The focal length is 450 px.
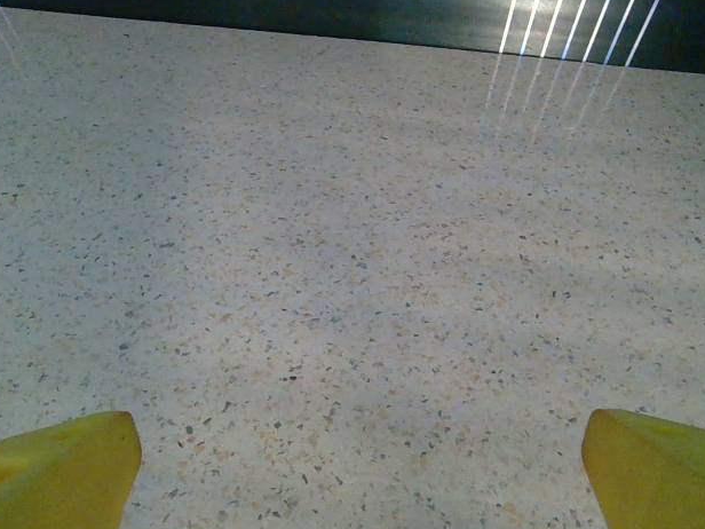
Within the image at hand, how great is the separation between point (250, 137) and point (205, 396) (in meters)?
0.185

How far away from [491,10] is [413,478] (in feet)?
1.235

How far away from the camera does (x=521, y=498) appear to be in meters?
0.155

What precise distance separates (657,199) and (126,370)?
302 mm

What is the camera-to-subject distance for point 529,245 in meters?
0.239

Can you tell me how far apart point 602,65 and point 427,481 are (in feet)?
1.289

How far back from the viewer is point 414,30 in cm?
39.9

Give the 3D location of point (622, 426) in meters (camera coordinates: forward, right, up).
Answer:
(0.081, 0.049, -0.030)

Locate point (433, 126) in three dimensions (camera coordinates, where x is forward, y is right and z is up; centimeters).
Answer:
(31.6, 5.7, 9.7)

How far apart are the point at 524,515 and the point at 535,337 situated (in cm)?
7.6

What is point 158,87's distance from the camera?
1.128 feet

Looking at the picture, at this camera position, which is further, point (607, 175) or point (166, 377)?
point (607, 175)

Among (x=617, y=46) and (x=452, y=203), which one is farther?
(x=617, y=46)

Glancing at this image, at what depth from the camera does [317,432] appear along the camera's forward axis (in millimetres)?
169

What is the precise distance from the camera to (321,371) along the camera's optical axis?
0.186 m

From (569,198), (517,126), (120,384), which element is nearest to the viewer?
(120,384)

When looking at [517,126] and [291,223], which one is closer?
[291,223]

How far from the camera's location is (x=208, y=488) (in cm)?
15.4

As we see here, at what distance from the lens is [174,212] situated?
249 millimetres

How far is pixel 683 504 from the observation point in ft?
0.219

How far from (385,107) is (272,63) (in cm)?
11.2

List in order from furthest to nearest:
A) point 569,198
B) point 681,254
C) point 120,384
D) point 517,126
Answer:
1. point 517,126
2. point 569,198
3. point 681,254
4. point 120,384

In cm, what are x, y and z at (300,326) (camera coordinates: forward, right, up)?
(20.0, -2.3, -2.8)
